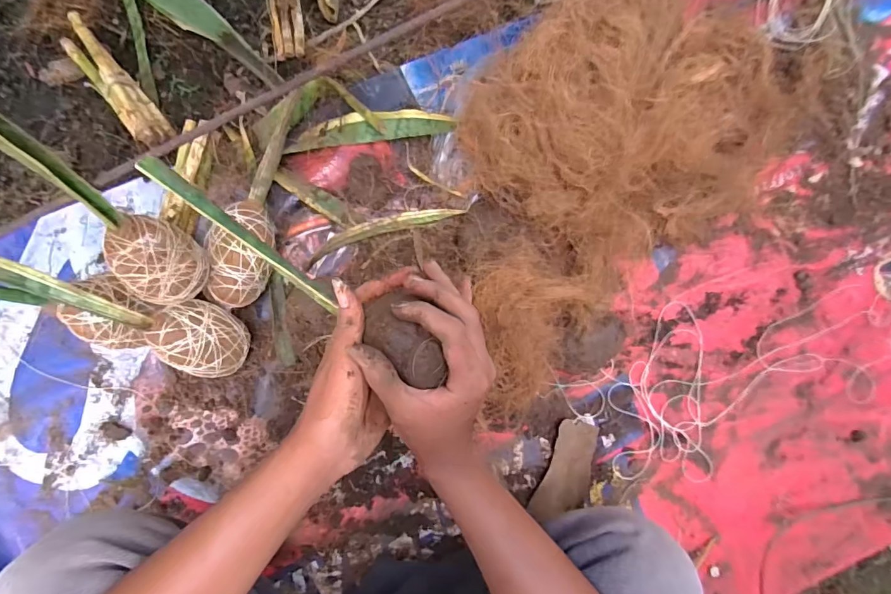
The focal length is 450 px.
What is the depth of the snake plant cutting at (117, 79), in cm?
45.9
